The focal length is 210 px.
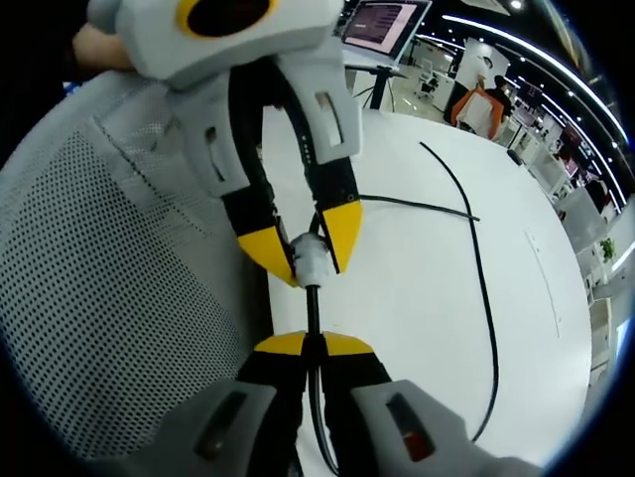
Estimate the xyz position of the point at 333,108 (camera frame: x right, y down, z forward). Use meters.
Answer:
(0.007, -0.057, 0.077)

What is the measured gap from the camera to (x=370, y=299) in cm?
21.1

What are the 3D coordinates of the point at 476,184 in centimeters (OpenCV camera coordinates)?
(36.5, -13.2, 36.9)

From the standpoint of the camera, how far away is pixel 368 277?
0.737 ft

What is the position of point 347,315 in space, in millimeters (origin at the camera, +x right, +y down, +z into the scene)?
(30, 74, 200)

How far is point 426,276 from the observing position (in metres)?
0.232

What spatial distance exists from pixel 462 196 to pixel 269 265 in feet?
1.295

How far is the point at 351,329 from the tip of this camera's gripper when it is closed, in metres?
0.077

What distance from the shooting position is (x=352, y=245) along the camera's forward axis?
0.109 metres

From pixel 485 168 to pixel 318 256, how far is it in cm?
61.9

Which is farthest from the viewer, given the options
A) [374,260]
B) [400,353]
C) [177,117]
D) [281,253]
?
[374,260]

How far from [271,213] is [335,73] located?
0.234ft

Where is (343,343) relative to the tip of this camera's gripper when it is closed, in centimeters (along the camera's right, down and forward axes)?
(0.8, -1.3, -3.4)

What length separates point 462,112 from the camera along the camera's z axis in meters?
1.999

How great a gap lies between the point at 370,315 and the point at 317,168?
6.48 inches

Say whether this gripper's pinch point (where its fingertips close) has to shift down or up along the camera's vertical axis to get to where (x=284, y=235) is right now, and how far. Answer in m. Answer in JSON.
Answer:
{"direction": "up", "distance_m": 0.065}

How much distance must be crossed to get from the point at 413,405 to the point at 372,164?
1.156 ft

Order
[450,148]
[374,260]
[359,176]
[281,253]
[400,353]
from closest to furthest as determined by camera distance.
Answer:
[281,253], [400,353], [374,260], [359,176], [450,148]

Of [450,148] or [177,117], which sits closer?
[177,117]

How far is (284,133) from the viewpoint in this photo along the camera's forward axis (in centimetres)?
36.7

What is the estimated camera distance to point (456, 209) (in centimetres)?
30.8

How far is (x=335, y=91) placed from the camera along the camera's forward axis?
0.238ft

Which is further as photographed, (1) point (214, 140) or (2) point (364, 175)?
(2) point (364, 175)

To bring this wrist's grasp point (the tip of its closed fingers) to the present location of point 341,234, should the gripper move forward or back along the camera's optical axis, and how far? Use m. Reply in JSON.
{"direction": "back", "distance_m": 0.020}

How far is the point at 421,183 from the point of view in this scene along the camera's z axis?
330mm

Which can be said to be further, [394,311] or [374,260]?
[374,260]

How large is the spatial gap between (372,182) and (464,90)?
148.43 inches
